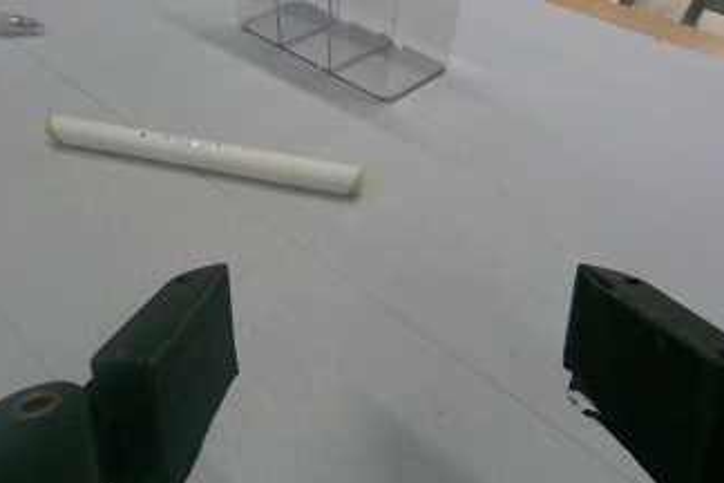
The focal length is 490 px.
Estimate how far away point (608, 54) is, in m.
0.309
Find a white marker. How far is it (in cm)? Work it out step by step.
Location: (269, 166)
Edge pixels: (45, 128), (362, 182)
Apparent span = √((362 − 45)² + (182 − 128)²) = 322 px
True span ≈ 14.6 cm
Depth = focal length × true span / apparent span = 490 × 14.6 / 322 = 22.2 cm
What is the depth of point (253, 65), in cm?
27.7
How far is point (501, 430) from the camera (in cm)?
14.8
